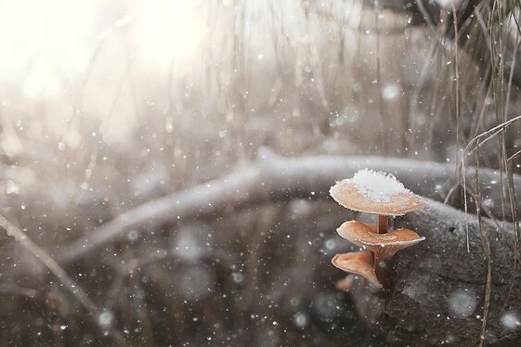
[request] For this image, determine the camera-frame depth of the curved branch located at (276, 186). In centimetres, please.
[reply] roughly 47.4 cm
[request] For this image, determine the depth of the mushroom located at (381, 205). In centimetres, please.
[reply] roughly 35.6 cm
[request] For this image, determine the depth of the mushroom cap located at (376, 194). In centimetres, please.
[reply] roughly 36.5 cm
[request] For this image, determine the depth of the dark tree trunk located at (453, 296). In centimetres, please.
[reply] roughly 40.0 cm
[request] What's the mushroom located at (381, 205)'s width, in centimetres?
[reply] roughly 5.0 cm
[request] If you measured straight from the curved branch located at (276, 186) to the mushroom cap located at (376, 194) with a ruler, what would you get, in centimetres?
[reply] roughly 11.9 cm
